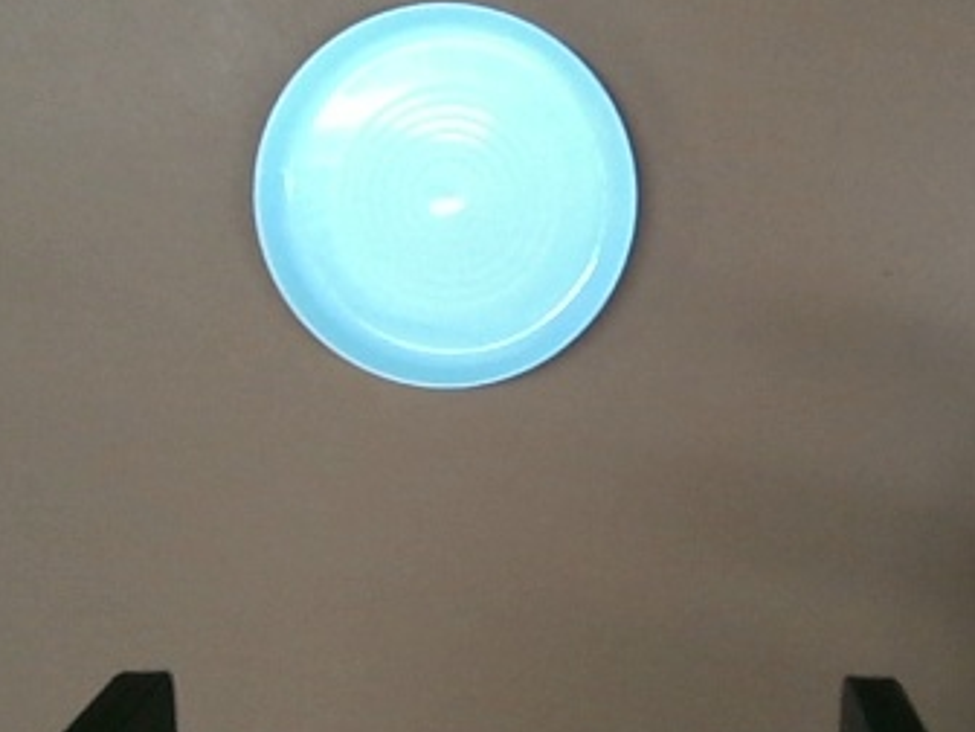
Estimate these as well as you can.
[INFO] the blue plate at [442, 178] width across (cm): 19
